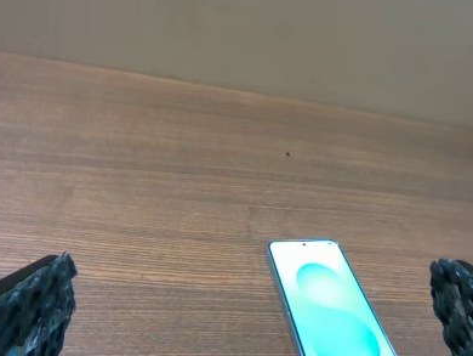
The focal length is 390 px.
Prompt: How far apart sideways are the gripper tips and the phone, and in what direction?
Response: I'd say 56 millimeters right.

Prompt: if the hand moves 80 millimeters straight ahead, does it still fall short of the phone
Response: Yep

